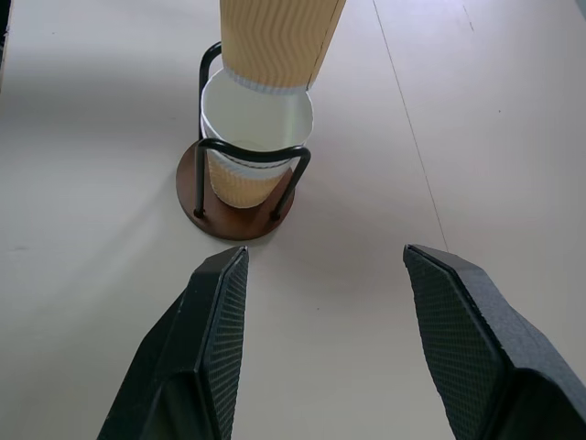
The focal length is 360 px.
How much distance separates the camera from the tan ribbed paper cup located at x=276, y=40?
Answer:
15.9 cm.
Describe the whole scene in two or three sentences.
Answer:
A tan paper cup with a wavy ribbed pattern sits in a black wire holder on a round brown base, and a second similar cup is above it, partly out of view. The holder stands on a plain pale surface with a thin reddish line running across it. Two dark ridged gripper fingers reach in from the bottom of the view.
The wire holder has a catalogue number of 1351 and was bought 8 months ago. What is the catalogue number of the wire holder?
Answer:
Number 1351
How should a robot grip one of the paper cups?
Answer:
Hold it gently around the sides so the thin paper wall doesn't get crushed.
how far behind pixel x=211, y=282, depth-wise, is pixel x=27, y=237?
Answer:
19.2 cm.
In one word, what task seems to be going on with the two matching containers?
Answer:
Stacking
